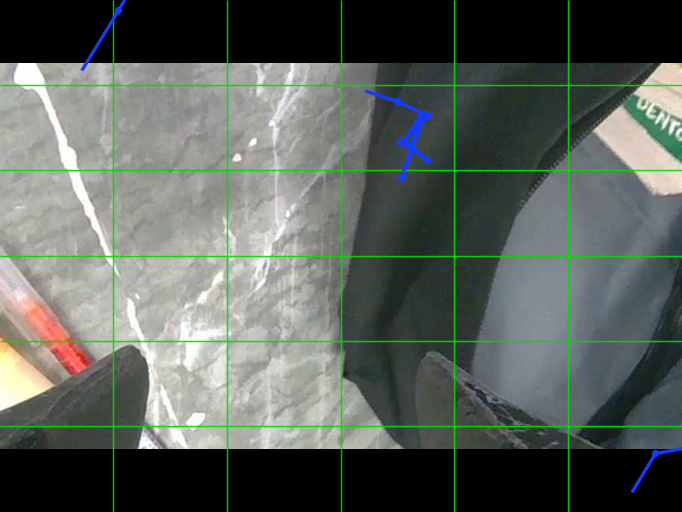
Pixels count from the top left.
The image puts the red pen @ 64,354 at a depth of 23.5 cm.
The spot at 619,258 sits 38.7 cm from the camera.
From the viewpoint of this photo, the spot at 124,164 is 25.3 cm away.
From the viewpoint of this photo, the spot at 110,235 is 25.1 cm away.
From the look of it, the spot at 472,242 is 27.7 cm from the camera.
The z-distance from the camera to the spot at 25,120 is 23.4 cm.
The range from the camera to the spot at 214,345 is 27.3 cm.
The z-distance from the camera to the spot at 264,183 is 28.3 cm.
